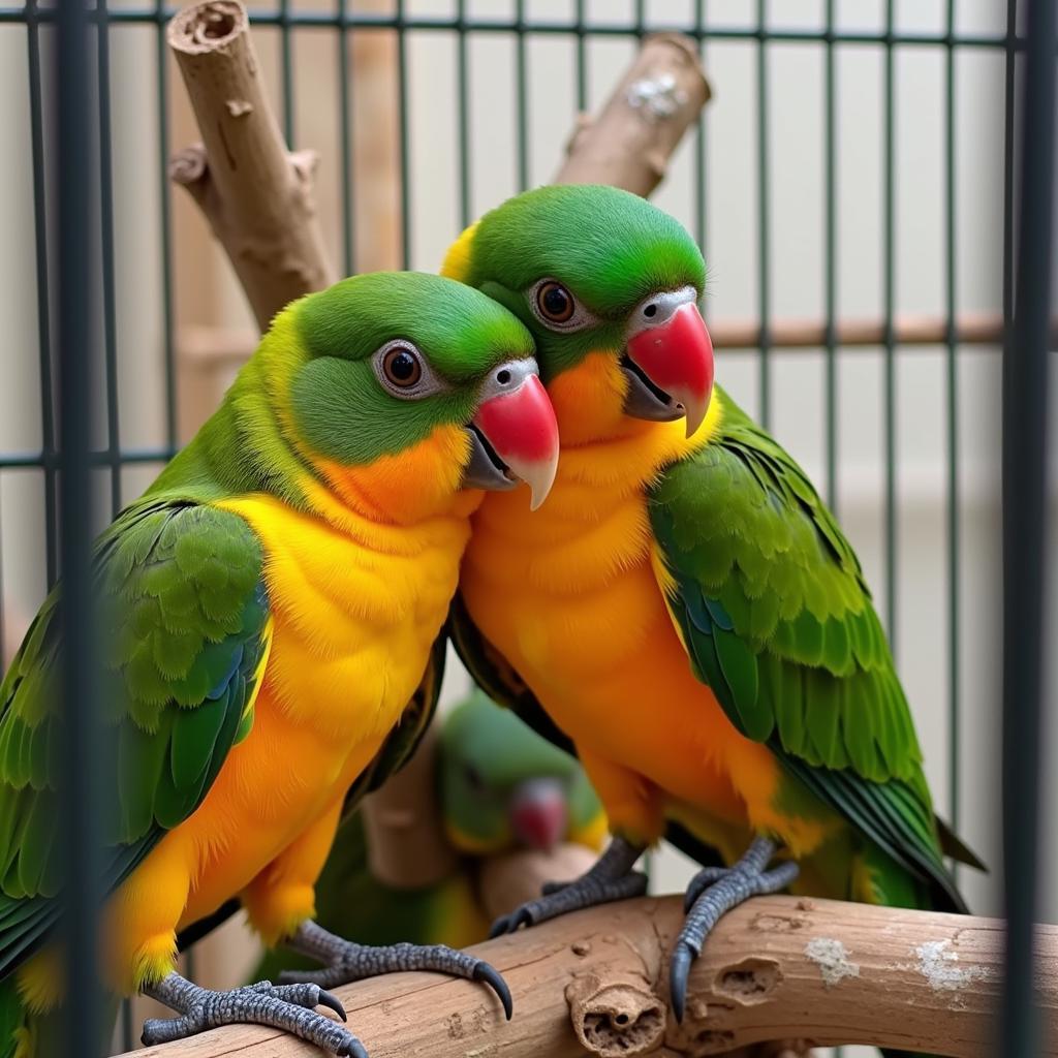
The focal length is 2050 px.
The camera is separated from the bird perched on branch at (x=685, y=592) by 0.335 metres.
For the bird perched on branch at (x=685, y=592), the width is 0.066 metres.
